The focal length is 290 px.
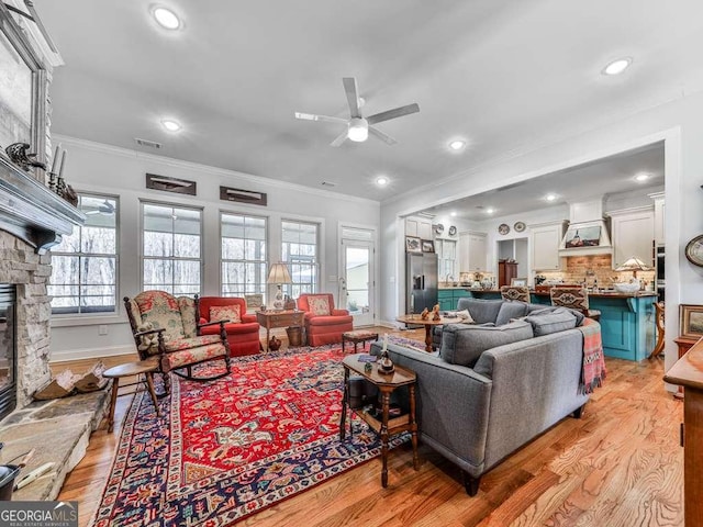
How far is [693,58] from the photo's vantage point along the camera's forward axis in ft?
7.82

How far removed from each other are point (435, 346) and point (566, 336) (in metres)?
1.67

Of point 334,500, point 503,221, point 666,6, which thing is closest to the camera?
point 334,500

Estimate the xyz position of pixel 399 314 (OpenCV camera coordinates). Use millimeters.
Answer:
(1023, 1094, 6285)

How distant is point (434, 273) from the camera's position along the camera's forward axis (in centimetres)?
697

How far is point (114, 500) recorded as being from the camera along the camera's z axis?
4.91ft

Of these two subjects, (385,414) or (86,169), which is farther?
(86,169)

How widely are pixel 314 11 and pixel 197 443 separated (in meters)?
3.05

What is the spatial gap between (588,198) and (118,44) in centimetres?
784

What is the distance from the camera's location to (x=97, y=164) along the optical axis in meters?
4.09

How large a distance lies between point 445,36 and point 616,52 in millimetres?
1395

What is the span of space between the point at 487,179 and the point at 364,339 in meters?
3.03

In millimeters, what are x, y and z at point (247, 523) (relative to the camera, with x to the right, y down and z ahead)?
(-481, 1204, 1360)

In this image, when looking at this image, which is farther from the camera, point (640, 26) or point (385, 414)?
point (640, 26)

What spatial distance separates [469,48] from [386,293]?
4.96 m

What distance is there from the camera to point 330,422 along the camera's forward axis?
2.26 meters

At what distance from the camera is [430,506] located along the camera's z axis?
1.48 m

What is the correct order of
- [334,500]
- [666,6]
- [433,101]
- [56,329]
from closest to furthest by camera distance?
[334,500] < [666,6] < [433,101] < [56,329]

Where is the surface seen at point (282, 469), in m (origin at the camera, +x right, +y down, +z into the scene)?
(-0.40, 1.21, 1.72)

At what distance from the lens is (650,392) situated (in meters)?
2.81

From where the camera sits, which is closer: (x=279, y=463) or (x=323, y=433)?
(x=279, y=463)

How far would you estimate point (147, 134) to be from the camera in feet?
12.3

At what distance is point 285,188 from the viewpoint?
564 cm
